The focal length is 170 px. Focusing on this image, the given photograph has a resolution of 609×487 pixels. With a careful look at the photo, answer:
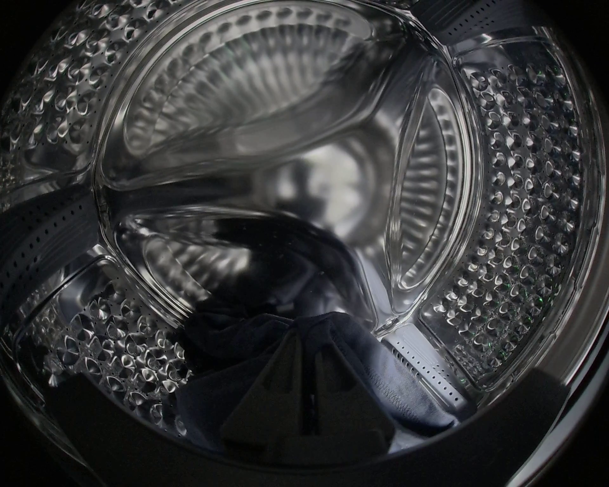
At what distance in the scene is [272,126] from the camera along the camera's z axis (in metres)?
0.111
